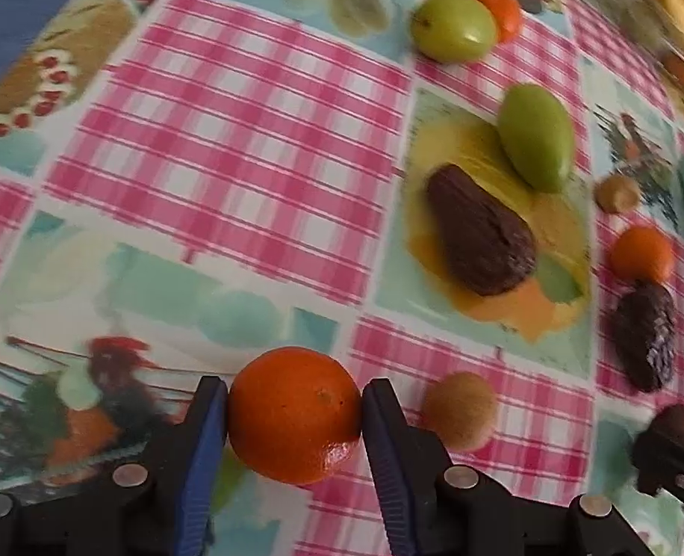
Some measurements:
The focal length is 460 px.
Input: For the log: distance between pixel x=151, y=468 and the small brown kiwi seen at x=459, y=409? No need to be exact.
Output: about 10 cm
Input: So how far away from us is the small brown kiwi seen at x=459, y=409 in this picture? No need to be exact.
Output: about 14 cm
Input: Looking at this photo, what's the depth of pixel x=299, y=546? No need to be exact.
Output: about 13 cm
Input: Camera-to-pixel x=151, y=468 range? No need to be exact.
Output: about 7 cm
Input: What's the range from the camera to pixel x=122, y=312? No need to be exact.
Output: about 13 cm
